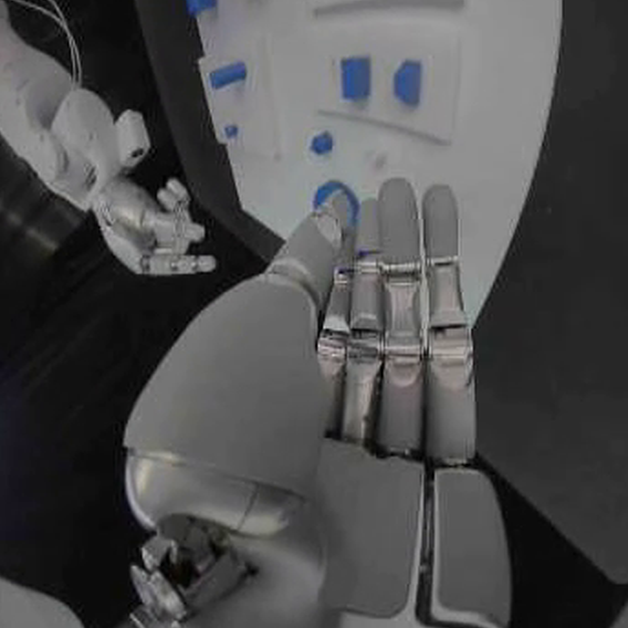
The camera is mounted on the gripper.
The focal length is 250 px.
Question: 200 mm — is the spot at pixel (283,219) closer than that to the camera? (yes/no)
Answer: No

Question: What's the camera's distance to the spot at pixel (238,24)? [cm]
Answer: 16.9 cm

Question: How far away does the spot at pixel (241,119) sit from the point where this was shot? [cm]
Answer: 23.6 cm

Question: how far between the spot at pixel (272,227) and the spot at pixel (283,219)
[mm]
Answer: 40 mm

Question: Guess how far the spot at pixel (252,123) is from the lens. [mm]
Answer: 228 mm

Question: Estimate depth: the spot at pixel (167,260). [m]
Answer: 0.237 m

